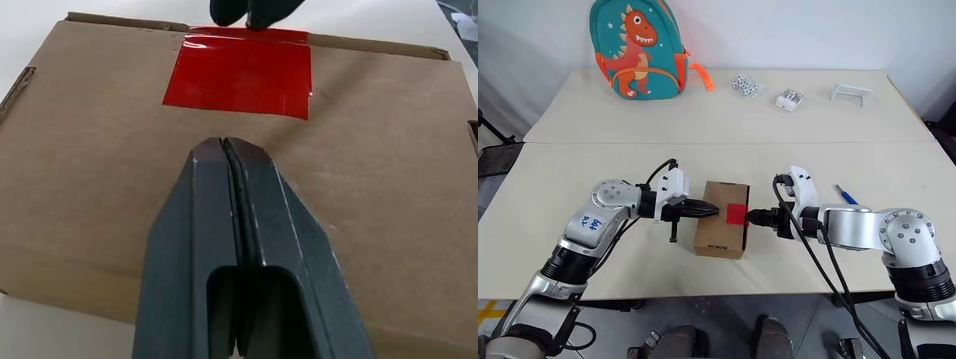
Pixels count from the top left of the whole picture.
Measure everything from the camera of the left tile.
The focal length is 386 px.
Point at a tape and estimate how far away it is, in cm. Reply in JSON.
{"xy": [239, 74], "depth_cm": 12.5}
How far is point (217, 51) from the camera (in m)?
0.132
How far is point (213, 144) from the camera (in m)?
0.091
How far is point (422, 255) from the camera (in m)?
0.088
